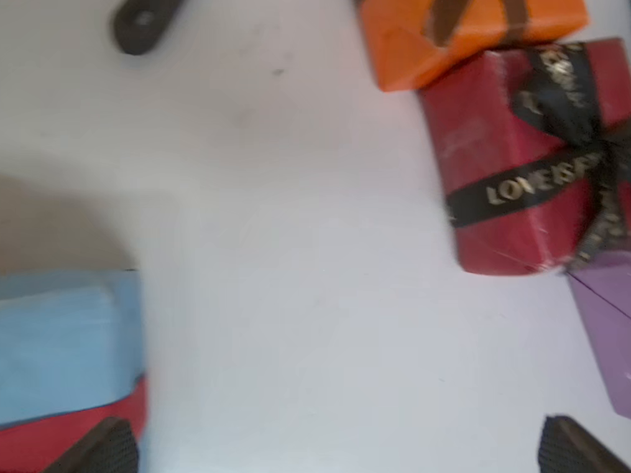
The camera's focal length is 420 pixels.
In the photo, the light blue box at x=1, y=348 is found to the left of the gripper.
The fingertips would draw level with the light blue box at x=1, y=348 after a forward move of 4.5 centimeters.
